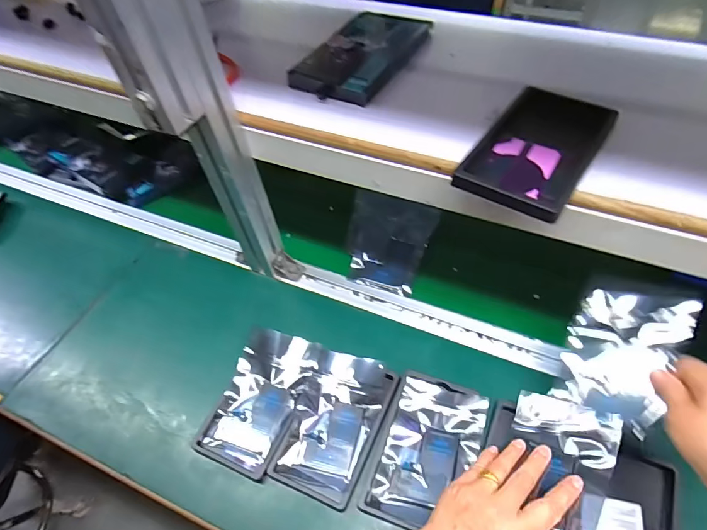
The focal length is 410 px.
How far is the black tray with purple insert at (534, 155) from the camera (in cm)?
36.8
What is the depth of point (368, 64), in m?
0.454
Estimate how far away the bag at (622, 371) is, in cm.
40.6
